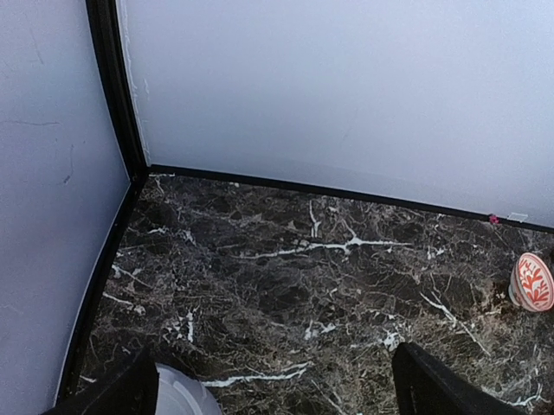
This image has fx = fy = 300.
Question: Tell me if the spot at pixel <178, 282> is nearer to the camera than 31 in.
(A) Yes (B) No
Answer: (A) Yes

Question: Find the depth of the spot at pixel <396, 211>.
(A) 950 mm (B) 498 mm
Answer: (B) 498 mm

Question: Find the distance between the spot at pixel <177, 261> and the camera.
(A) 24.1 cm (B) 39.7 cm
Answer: (B) 39.7 cm

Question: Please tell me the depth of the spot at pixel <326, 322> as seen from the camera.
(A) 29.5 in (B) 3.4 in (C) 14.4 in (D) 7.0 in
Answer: (C) 14.4 in

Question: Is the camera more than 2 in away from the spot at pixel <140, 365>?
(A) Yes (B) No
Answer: (A) Yes

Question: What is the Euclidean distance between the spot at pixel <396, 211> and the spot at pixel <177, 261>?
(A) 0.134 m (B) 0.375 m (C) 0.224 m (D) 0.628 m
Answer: (B) 0.375 m

